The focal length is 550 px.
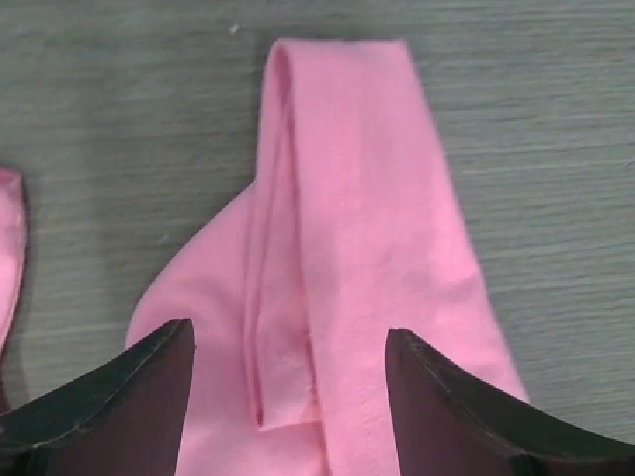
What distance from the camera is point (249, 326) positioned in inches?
7.35

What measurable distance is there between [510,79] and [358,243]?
76 millimetres

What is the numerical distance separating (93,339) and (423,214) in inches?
4.83

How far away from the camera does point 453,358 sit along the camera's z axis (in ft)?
0.623

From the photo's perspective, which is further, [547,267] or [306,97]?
[547,267]

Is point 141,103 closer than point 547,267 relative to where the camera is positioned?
Yes

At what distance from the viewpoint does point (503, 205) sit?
0.202 metres

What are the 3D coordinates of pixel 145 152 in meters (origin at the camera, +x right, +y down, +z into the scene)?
(-0.056, -0.028, 0.179)

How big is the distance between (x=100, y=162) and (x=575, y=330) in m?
0.187

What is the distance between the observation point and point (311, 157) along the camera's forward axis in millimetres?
178

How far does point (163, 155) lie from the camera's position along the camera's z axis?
0.591 ft

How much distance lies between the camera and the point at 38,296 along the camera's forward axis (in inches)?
7.21

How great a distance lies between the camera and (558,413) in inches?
8.84

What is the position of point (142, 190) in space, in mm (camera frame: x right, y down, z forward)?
(-58, -16, 182)

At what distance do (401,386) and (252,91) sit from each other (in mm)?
106

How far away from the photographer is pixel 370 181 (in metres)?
0.184

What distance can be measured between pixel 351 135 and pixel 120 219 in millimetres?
82

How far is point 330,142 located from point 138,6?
2.84 inches

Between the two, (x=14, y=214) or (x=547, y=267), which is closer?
(x=14, y=214)

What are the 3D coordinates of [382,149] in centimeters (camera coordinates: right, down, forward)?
(2.1, -2.9, 18.3)

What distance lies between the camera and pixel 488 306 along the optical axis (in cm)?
19.5
